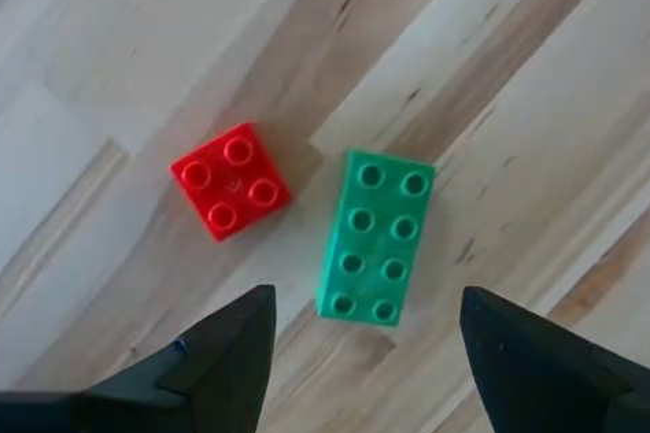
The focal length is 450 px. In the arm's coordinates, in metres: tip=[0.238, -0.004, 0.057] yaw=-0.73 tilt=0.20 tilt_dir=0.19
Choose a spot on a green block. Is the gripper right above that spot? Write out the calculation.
Green block: pixel (373, 237)
Where the gripper would land: (347, 258)
Error right in the image ≈ 0.008 m
Error up in the image ≈ 0.007 m
Image right, in the arm's axes = (cos(yaw), sin(yaw)) = (cos(-0.73), sin(-0.73)) = (0.745, -0.667)
Image up, in the arm's axes = (-sin(yaw), cos(yaw)) = (0.667, 0.745)
Move = error right · image right + error up · image up = 0.008 · (0.745, -0.667) + 0.007 · (0.667, 0.745) = (0.011, 0.000) m
Target = tip + move = (0.238, -0.004) + (0.011, 0.000) = (0.249, -0.004) m
Distance to move = √(0.011² + 0.000²) = 0.011 m
Lined up (within 0.02 m)? 0.011 < 0.02, so yes
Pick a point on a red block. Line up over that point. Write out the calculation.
Red block: pixel (231, 182)
Where the gripper would land: (347, 258)
Error right in the image ≈ -0.040 m
Error up in the image ≈ 0.027 m
Image right, in the arm's axes = (cos(yaw), sin(yaw)) = (cos(-0.73), sin(-0.73)) = (0.745, -0.667)
Image up, in the arm's axes = (-sin(yaw), cos(yaw)) = (0.667, 0.745)
Move = error right · image right + error up · image up = -0.040 · (0.745, -0.667) + 0.027 · (0.667, 0.745) = (-0.012, 0.047) m
Target = tip + move = (0.238, -0.004) + (-0.012, 0.047) = (0.226, 0.043) m
Distance to move = √((-0.012)² + 0.047²) = 0.049 m
Lined up to begin with (within 0.02 m)? 0.049 ≥ 0.02, so no
